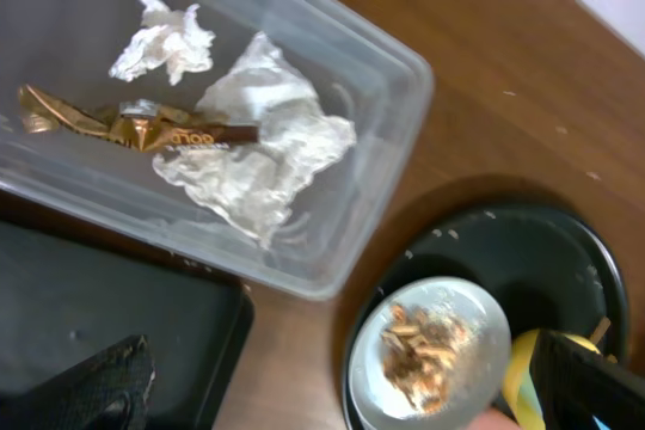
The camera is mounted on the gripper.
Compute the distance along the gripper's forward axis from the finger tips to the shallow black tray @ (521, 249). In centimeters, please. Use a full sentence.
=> Counting only the direction the gripper points, the shallow black tray @ (521, 249) is ahead of the jaw tips by 29.9 centimeters.
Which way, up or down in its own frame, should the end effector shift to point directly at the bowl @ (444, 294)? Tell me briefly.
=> It's down in the gripper's frame.
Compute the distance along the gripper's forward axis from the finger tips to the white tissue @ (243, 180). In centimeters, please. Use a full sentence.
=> Counting only the direction the gripper points, the white tissue @ (243, 180) is ahead of the jaw tips by 23.3 centimeters.
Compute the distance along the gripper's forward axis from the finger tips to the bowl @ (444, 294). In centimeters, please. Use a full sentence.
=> Counting only the direction the gripper points, the bowl @ (444, 294) is ahead of the jaw tips by 26.0 centimeters.
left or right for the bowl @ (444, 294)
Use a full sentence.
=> In the photo, the bowl @ (444, 294) is found to the right of the gripper.
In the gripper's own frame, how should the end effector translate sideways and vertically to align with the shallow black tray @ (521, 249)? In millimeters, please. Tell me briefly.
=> Move 194 millimeters to the right and 149 millimeters down.
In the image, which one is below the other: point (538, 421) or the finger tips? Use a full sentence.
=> Point (538, 421) appears below the finger tips in the image.
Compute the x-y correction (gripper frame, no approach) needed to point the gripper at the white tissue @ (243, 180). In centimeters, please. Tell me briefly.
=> Move 8.6 centimeters to the left and 4.4 centimeters down.
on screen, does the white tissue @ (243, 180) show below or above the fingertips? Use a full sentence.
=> In the picture, the white tissue @ (243, 180) is above the fingertips.
